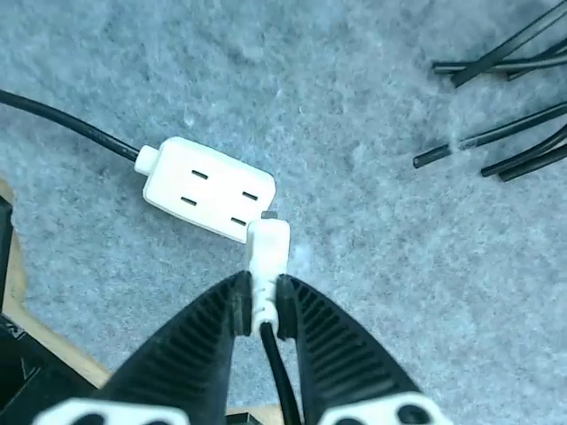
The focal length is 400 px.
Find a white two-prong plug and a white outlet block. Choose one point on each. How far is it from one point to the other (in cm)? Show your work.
White two-prong plug: pixel (267, 248), depth ≈ 13.4 cm
White outlet block: pixel (208, 189), depth ≈ 16.7 cm
Gap across the image ≈ 3.4 cm
Depth gap = 16.7 − 13.4 = 3.3 cm
Straight-line distance = √(gap across the image² + depth gap²) = √(3.4² + 3.3²) = 4.7 cm
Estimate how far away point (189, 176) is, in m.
0.17
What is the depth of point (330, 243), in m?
0.19
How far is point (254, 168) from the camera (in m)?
0.17
